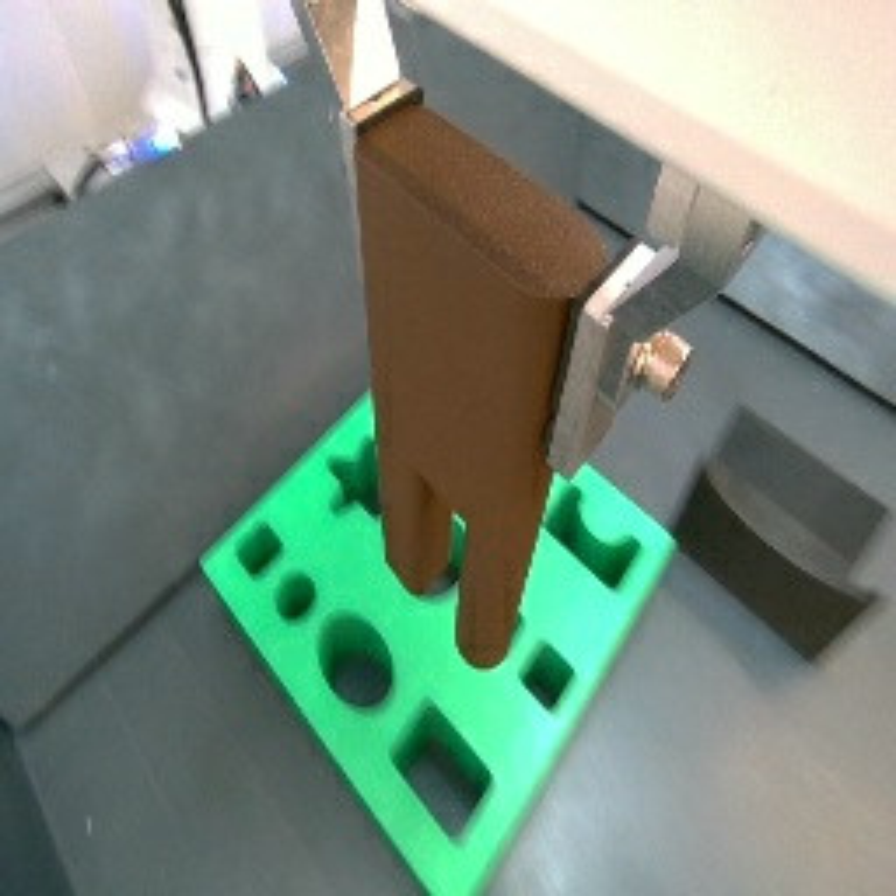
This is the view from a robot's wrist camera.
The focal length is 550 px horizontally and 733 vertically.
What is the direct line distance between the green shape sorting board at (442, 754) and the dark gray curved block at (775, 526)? Roughly 274mm
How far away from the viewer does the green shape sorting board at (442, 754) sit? Roughly 353mm
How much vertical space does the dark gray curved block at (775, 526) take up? Roughly 63mm
